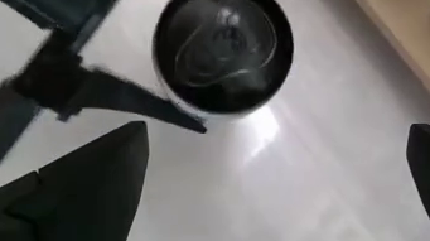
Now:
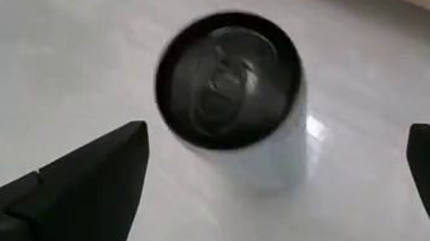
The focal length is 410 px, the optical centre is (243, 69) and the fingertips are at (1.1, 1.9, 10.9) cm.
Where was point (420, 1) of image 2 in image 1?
[399, 49]
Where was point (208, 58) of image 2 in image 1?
[220, 16]
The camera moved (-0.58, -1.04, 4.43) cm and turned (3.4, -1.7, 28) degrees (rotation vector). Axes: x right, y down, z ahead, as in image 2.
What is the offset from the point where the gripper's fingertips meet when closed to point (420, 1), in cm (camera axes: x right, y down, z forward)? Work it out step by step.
Match in image 1: (399, 49)
Lens distortion: small
With the camera's turn undone = (399, 49) rotated by (-3.4, 1.7, -28) degrees = (389, -2)
Parallax in x = 389 − 420 = -31 px
Pixels from centre = 389 − 243 = 146 px
Depth = (focal length × move right − pixels from centre × move ahead) / parallax = (410 × (-0.58) − 146 × 4.43) / (-31) = (-237.8 − 646.78) / (-31) = -884.58 / (-31) = 28.5 cm
Right of the camera = (x − centre x) × depth / focal length = (420 − 243) × 28.5 / 410 = 12.3 cm
Down from the camera = (y − centre y) × depth / focal length = (1 − 69) × 28.5 / 410 = -4.7 cm
From the fingertips = (right, down, depth) − fingertips = (12.3, -4.7, 28.5) − (1.1, 1.9, 10.9) = (11.2, -6.6, 17.6) cm
Between the fingers? no
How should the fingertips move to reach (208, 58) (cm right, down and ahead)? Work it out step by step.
Match in image 1: (220, 16)
Lens distortion: small
With the camera's turn undone = (220, 16) rotated by (-3.4, 1.7, -28) degrees = (216, 54)
Parallax in x = 216 − 208 = 8 px, too small to triangulate
Depth ≈ 15.3 cm
Right of the camera = (x − centre x) × depth / focal length = (208 − 243) × 15.3 / 410 = -1.3 cm
Down from the camera = (y − centre y) × depth / focal length = (58 − 69) × 15.3 / 410 = -0.4 cm
From the fingertips = (right, down, depth) − fingertips = (-1.3, -0.4, 15.3) − (1.1, 1.9, 10.9) = (-2.4, -2.3, 4.4) cm
Between the fingers? no
